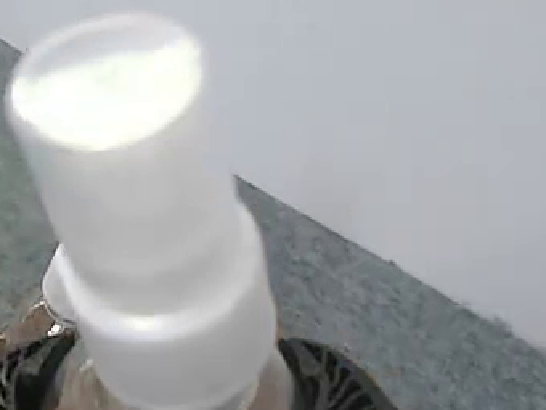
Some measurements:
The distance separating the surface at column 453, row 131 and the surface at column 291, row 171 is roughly 10.5cm.
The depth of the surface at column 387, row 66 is 40.1cm.
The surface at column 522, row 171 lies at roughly 40.0cm from the camera.
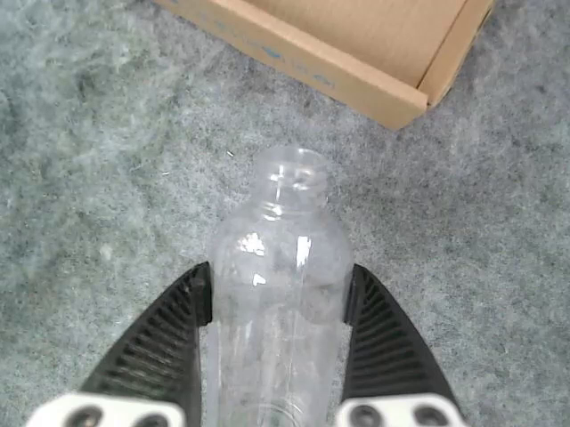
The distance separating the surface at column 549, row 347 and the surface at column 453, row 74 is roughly 14.0cm.
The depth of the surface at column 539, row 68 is 19.1cm.
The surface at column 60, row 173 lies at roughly 20.2cm from the camera.
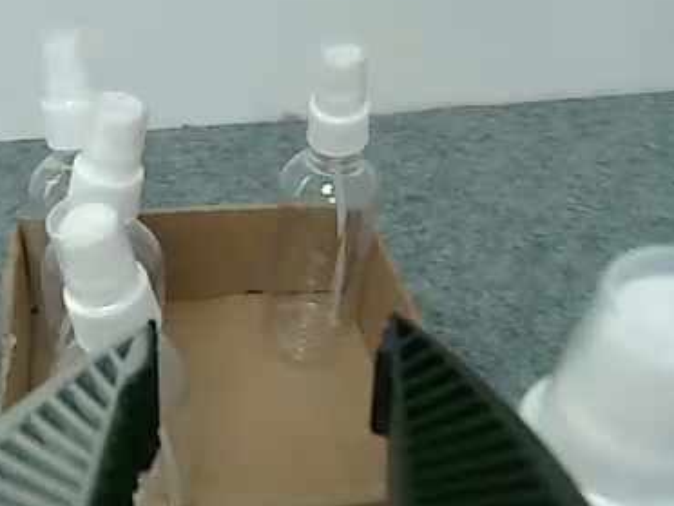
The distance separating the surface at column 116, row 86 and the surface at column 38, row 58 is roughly 4.9cm.
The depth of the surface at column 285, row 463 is 32.3cm.
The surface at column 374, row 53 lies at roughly 54.0cm from the camera.
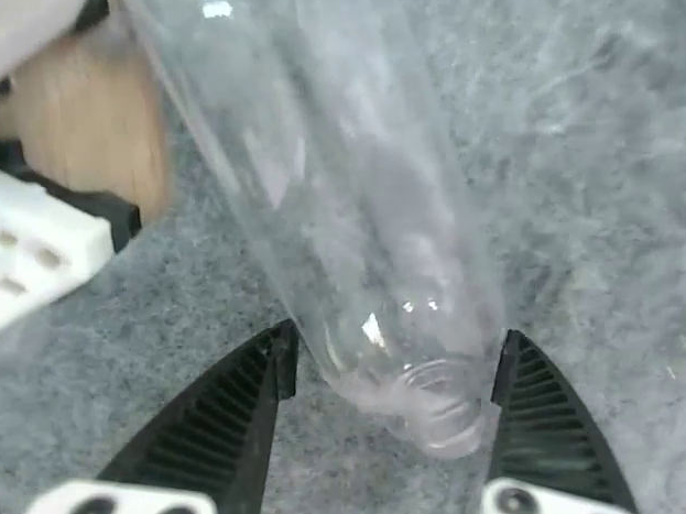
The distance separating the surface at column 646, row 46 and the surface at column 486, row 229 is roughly 5.6cm.
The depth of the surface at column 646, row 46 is 11.6cm.
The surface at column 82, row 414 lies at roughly 13.7cm from the camera.
